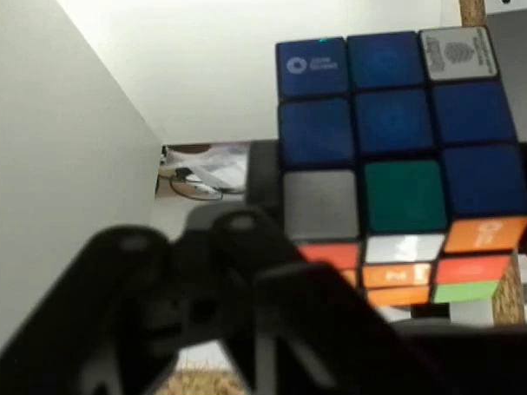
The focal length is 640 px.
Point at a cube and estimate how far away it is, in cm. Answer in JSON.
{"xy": [402, 189], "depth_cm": 14.4}
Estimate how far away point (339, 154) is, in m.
0.150
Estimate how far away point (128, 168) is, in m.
0.590
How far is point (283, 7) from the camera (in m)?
0.477
